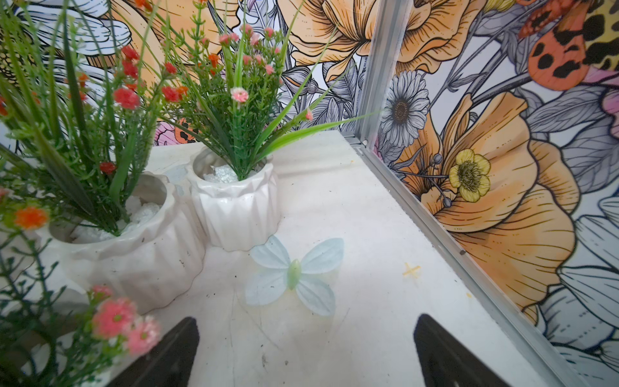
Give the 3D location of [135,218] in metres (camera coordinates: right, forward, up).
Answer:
(-0.130, 0.168, -0.013)

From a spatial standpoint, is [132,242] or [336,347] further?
[336,347]

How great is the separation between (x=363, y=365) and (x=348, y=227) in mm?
134

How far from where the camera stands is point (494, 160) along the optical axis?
0.256 m

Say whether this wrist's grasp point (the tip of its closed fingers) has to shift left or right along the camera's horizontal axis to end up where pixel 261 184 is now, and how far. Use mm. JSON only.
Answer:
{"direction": "left", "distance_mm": 40}

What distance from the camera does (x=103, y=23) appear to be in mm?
302

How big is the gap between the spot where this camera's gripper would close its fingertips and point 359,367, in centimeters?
10.8

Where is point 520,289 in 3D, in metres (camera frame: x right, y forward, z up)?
(0.247, 0.247, -0.095)

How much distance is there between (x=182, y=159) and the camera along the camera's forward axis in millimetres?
365

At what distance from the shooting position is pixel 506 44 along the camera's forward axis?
8.95 inches

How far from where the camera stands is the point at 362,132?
0.491 metres

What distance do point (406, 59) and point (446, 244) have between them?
28.2 cm

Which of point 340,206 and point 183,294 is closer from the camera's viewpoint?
point 183,294

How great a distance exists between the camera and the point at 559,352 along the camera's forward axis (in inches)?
8.59

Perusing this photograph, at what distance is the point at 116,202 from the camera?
0.492 ft

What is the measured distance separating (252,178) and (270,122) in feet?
0.177

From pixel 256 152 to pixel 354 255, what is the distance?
0.145m

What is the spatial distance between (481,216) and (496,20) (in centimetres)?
20.6

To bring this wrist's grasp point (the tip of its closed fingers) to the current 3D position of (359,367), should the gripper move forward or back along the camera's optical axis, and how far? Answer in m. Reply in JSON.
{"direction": "forward", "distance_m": 0.072}

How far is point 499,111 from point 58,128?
1.254ft

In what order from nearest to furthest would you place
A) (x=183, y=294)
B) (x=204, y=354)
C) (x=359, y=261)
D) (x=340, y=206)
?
(x=204, y=354)
(x=183, y=294)
(x=359, y=261)
(x=340, y=206)

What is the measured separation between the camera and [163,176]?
0.594ft

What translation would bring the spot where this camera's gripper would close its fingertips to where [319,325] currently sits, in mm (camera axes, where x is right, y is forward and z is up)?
(13, 91, -49)

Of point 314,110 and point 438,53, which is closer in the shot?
point 438,53

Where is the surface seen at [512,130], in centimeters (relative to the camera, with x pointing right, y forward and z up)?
(22.5, 23.5, 7.1)

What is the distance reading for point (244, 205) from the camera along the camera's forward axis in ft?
0.654

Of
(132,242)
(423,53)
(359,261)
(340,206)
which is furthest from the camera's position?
(423,53)
